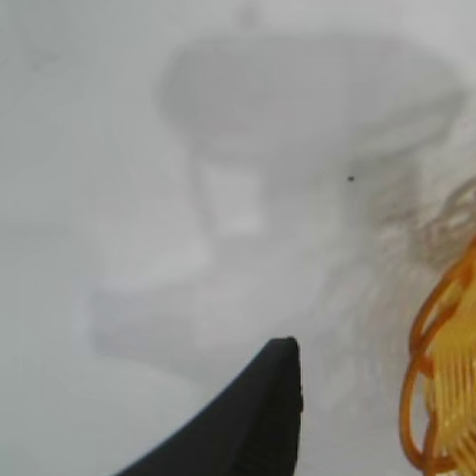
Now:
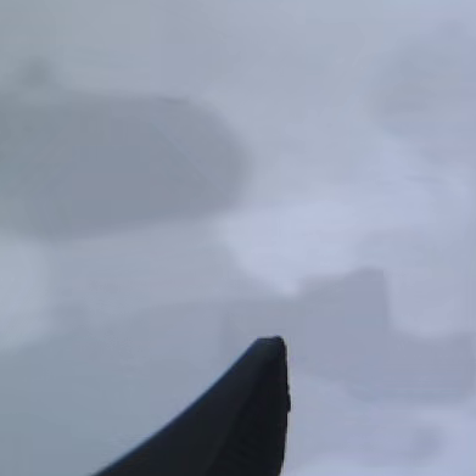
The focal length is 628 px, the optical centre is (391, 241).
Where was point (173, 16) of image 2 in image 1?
[266, 115]
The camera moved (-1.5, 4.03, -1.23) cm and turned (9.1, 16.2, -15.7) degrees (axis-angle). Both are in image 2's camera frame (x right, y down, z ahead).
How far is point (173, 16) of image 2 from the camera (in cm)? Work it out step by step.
In image 1: (266, 115)
Lens distortion: small
Without the rotation = (266, 115) rotated by (-9.1, -16.2, 15.7) degrees = (102, 152)
Disparity in y = 152 - 16 = 136 px
Pixels from centre = 152 - 241 = -89 px
Depth = (focal length · move down - pixels from centre · move ahead) / disparity = (628 · 4.03 - (-89) · (-1.23)) / 136 = (2530.84 - 109.47) / 136 = 2421.37 / 136 = 17.8 cm
